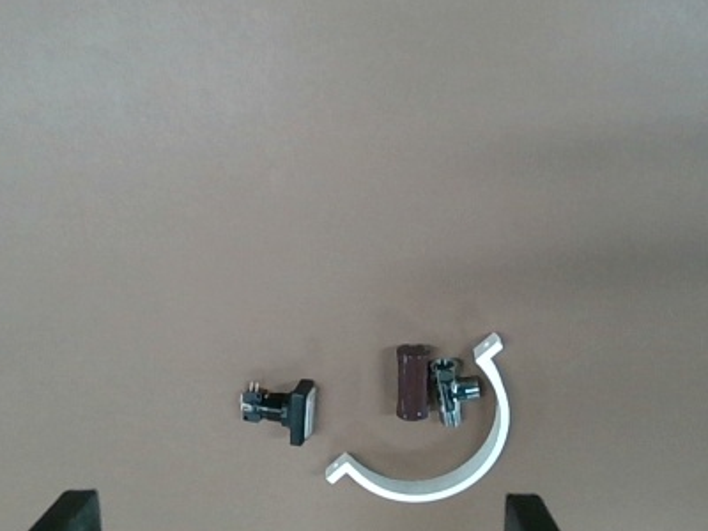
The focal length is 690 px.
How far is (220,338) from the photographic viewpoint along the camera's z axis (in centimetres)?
60.4

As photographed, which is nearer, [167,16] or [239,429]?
[167,16]

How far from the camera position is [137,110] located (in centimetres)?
55.8

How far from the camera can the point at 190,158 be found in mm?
567

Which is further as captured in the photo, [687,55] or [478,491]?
[478,491]

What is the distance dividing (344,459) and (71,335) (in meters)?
0.268

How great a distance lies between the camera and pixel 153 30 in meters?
0.543

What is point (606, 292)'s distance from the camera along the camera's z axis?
0.590m

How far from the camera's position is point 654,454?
0.626 m

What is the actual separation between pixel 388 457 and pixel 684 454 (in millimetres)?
270

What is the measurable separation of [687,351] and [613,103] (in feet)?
0.747

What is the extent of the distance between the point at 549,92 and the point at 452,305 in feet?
0.629

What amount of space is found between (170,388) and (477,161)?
33.5cm

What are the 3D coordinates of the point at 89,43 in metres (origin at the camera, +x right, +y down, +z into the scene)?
(-0.212, -0.177, 0.545)

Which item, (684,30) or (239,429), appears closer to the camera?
(684,30)

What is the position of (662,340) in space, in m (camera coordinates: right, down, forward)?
(0.270, 0.066, 0.600)

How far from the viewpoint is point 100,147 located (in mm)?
565

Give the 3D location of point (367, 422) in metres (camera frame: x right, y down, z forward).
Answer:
(0.012, 0.142, 0.621)

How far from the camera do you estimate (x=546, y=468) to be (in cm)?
63.0

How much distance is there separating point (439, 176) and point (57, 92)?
0.319 meters

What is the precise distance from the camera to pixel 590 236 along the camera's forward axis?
0.579 metres
